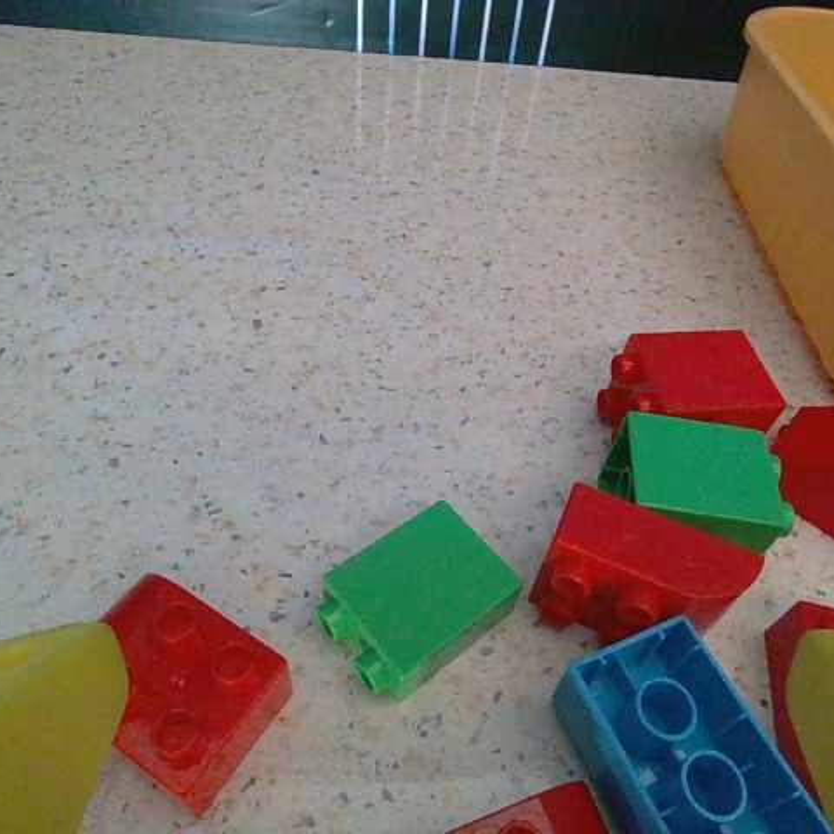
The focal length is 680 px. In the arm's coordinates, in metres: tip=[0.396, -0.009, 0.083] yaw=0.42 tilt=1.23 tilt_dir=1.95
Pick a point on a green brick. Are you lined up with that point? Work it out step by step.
Green brick: pixel (417, 596)
Where the gripper would land if it went straight down: (415, 799)
Offset right in the image ≈ -0.003 m
Offset up in the image ≈ 0.040 m
Image right, in the arm's axes = (cos(yaw), sin(yaw)) = (cos(0.42), sin(0.42)) = (0.913, 0.408)
Image up, in the arm's axes = (-sin(yaw), cos(yaw)) = (-0.408, 0.913)
Move = offset right × image right + offset up × image up = -0.003 × (0.913, 0.408) + 0.040 × (-0.408, 0.913) = (-0.019, 0.035) m
New position = tip + move = (0.396, -0.009) + (-0.019, 0.035) = (0.377, 0.026) m
Distance to move = √((-0.019)² + 0.035²) = 0.040 m
Lined up (within 0.02 m)? 0.040 ≥ 0.02, so no
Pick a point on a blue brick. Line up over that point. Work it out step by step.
Blue brick: pixel (680, 739)
Where the gripper would land if it went straight down: (415, 799)
Offset right in the image ≈ 0.052 m
Offset up in the image ≈ 0.008 m
Image right, in the arm's axes = (cos(yaw), sin(yaw)) = (cos(0.42), sin(0.42)) = (0.913, 0.408)
Image up, in the arm's axes = (-sin(yaw), cos(yaw)) = (-0.408, 0.913)
Move = offset right × image right + offset up × image up = 0.052 × (0.913, 0.408) + 0.008 × (-0.408, 0.913) = (0.044, 0.029) m
New position = tip + move = (0.396, -0.009) + (0.044, 0.029) = (0.440, 0.020) m
Distance to move = √(0.044² + 0.029²) = 0.053 m
Lined up before the move (within 0.02 m)? 0.053 ≥ 0.02, so no
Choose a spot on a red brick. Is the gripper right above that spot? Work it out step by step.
Red brick: pixel (198, 687)
Where the gripper would land if it went straight down: (415, 799)
Offset right in the image ≈ -0.046 m
Offset up in the image ≈ 0.014 m
Image right, in the arm's axes = (cos(yaw), sin(yaw)) = (cos(0.42), sin(0.42)) = (0.913, 0.408)
Image up, in the arm's axes = (-sin(yaw), cos(yaw)) = (-0.408, 0.913)
Move = offset right × image right + offset up × image up = -0.046 × (0.913, 0.408) + 0.014 × (-0.408, 0.913) = (-0.048, -0.006) m
New position = tip + move = (0.396, -0.009) + (-0.048, -0.006) = (0.348, -0.015) m
Distance to move = √((-0.048)² + (-0.006)²) = 0.048 m
Lined up (within 0.02 m)? 0.048 ≥ 0.02, so no
